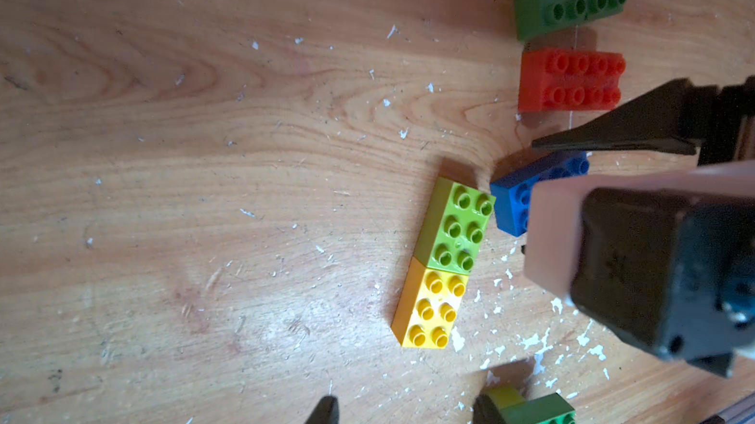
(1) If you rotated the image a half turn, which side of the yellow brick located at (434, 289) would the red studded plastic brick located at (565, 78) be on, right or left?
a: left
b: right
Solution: a
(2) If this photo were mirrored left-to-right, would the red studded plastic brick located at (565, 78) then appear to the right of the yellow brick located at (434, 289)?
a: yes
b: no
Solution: b
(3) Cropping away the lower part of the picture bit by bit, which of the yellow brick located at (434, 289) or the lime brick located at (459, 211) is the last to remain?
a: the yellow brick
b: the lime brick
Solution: b
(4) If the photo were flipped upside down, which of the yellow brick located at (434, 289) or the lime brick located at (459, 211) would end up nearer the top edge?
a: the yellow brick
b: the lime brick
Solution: a
